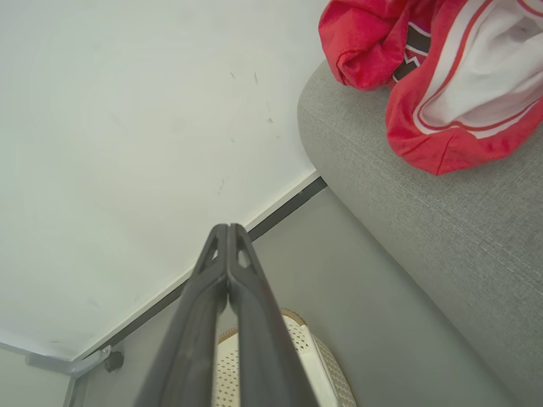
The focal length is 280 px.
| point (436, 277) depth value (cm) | 25 |
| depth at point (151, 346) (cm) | 79 |
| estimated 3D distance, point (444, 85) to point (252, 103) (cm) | 44 |
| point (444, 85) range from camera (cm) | 19 |
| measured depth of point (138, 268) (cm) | 75 |
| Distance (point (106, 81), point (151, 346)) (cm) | 74 |
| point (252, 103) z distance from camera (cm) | 58 |
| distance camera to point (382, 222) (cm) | 31 |
